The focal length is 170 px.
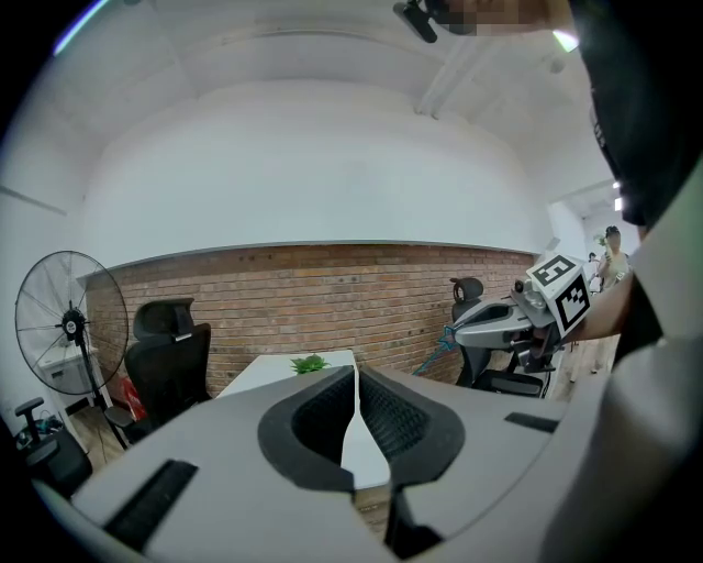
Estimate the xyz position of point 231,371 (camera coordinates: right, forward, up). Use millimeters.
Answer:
(-844, 912, -614)

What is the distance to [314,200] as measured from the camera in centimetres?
90.3

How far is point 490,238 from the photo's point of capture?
1198 mm

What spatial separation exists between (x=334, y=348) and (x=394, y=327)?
1.471ft

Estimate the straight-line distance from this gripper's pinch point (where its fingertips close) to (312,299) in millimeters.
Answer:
970

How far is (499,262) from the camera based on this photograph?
4.658ft

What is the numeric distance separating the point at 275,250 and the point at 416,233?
3.041ft

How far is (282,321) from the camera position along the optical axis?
3.275 ft

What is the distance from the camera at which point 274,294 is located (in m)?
0.991

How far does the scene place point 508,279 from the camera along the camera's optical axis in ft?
4.764

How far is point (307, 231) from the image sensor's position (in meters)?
0.901

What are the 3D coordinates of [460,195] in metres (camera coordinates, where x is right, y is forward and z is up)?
(0.863, 1.111, 0.703)

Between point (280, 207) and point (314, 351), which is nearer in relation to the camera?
point (280, 207)

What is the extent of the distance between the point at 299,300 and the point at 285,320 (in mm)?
159

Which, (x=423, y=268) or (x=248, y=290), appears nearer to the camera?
(x=248, y=290)

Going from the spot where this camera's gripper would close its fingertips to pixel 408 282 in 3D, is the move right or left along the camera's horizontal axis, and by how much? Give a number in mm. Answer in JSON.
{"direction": "right", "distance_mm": 390}

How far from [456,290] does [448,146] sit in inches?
48.70

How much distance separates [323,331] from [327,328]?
0.036 m

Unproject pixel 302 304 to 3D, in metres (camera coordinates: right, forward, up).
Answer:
(-0.325, 1.026, -0.139)

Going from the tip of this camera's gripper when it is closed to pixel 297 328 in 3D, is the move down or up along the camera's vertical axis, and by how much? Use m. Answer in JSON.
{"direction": "down", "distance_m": 0.242}

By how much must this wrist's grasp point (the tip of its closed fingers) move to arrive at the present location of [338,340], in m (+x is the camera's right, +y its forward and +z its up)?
(-0.106, 0.957, -0.333)

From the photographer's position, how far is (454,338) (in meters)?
0.210

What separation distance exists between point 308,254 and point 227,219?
1.776 feet

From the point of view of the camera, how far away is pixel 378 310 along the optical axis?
112.6 cm
